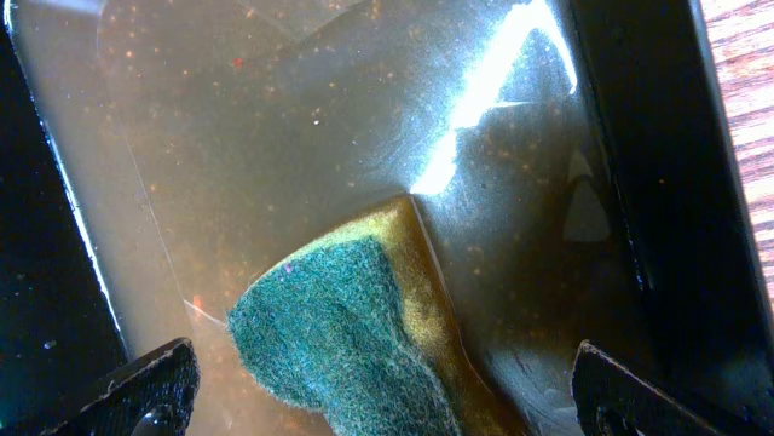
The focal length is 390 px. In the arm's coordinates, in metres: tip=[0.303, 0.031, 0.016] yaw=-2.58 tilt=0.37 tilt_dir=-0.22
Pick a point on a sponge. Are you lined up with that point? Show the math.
Sponge: pixel (345, 333)
Spot straight below the gripper: (391, 344)
Offset right in the image ≈ -0.013 m
Offset up in the image ≈ 0.001 m
Image right, in the arm's axes = (cos(yaw), sin(yaw)) = (cos(-2.58), sin(-2.58)) = (-0.846, -0.533)
Image up, in the arm's axes = (-sin(yaw), cos(yaw)) = (0.533, -0.846)
Move = offset right × image right + offset up × image up = -0.013 × (-0.846, -0.533) + 0.001 × (0.533, -0.846) = (0.012, 0.006) m
New position = tip + move = (0.303, 0.031) + (0.012, 0.006) = (0.315, 0.037) m
Length of the move = √(0.012² + 0.006²) = 0.013 m
Lined up (within 0.02 m)? 0.013 < 0.02, so yes
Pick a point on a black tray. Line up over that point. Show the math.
Black tray: pixel (653, 145)
Spot straight below the gripper: (391, 344)
Offset right in the image ≈ 0.052 m
Offset up in the image ≈ 0.051 m
Image right, in the arm's axes = (cos(yaw), sin(yaw)) = (cos(-2.58), sin(-2.58)) = (-0.846, -0.533)
Image up, in the arm's axes = (-sin(yaw), cos(yaw)) = (0.533, -0.846)
Move = offset right × image right + offset up × image up = 0.052 × (-0.846, -0.533) + 0.051 × (0.533, -0.846) = (-0.017, -0.071) m
New position = tip + move = (0.303, 0.031) + (-0.017, -0.071) = (0.286, -0.040) m
Length of the move = √((-0.017)² + (-0.071)²) = 0.073 m
Lined up already (within 0.02 m)? 0.073 ≥ 0.02, so no
